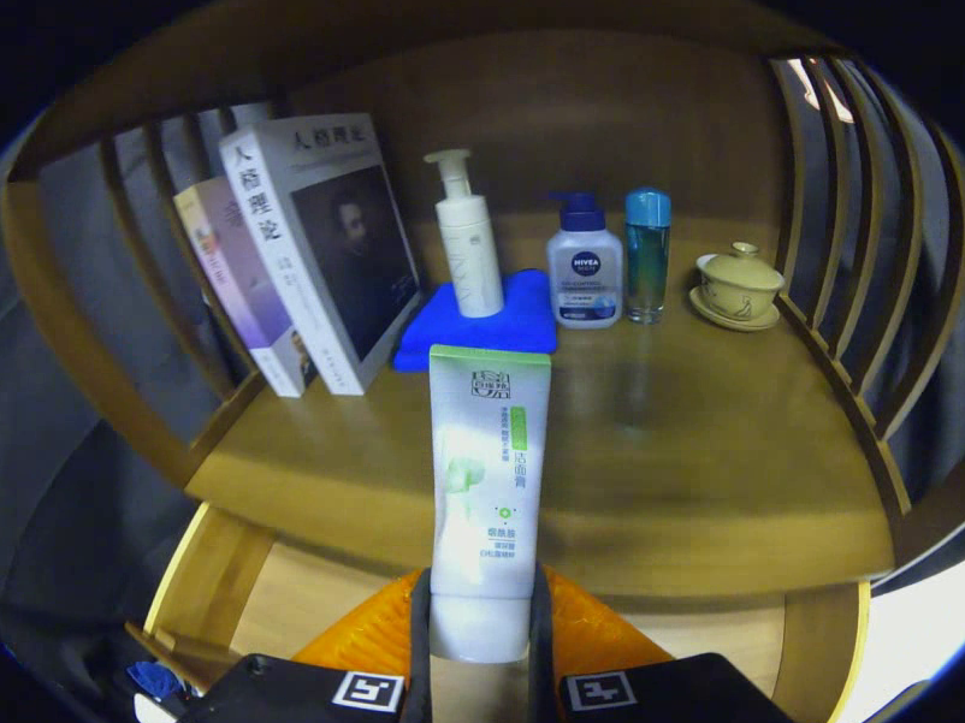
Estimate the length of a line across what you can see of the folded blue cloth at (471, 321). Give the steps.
Real size ≈ 12.7 cm
Edge pixels: (405, 331), (551, 310)
Size in pixels = √((551 - 405)² + (331 - 310)²) = 148 px
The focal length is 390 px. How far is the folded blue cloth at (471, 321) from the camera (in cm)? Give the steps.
Depth = focal length · real size / size in pixels = 390 · 12.7 / 148 = 33.5 cm
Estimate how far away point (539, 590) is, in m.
0.12
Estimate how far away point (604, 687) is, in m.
0.06
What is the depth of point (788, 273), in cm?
28.2
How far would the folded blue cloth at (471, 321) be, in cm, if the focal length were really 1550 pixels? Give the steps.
Depth = focal length · real size / size in pixels = 1550 · 12.7 / 148 = 133.0 cm
